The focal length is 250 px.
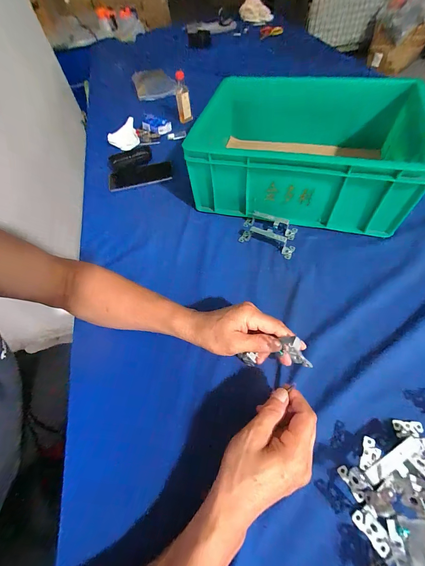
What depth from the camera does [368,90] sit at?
1.641 ft

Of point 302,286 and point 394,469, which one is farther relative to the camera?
point 302,286

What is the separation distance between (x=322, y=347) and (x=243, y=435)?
7.18 inches

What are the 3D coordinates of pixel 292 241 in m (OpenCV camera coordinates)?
(0.156, -0.080, 0.480)

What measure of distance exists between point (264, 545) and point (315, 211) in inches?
18.70

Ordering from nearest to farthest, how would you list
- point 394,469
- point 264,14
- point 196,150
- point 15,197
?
point 394,469 → point 196,150 → point 15,197 → point 264,14

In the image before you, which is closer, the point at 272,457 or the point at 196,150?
the point at 272,457

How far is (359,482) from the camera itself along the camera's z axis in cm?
27.8

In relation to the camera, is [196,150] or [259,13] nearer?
[196,150]

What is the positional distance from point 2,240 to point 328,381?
0.46 metres

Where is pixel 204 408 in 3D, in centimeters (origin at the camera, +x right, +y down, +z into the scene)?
(-1.1, 17.8, 35.3)

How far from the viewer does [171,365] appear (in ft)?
1.25

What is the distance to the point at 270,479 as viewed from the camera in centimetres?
23.0

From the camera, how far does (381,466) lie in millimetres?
262

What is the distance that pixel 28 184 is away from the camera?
2.964 feet

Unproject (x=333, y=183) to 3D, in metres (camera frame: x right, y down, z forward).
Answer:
(0.198, -0.162, 0.405)

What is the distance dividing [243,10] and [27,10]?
0.84 m

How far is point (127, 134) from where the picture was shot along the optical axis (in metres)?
0.68

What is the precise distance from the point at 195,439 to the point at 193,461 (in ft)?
0.08

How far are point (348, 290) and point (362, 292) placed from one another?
21 mm

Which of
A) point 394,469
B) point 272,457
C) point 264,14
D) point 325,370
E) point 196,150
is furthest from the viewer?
point 264,14

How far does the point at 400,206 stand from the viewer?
1.352 ft

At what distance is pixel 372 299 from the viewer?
40.4 centimetres
